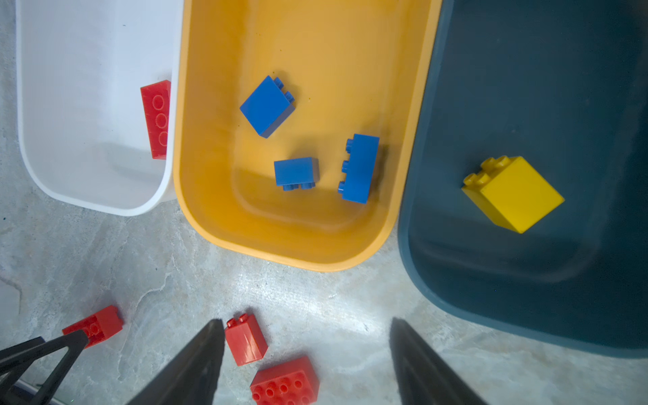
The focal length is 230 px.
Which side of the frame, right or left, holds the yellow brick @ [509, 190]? right
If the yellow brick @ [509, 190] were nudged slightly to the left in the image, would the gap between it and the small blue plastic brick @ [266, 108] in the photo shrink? yes
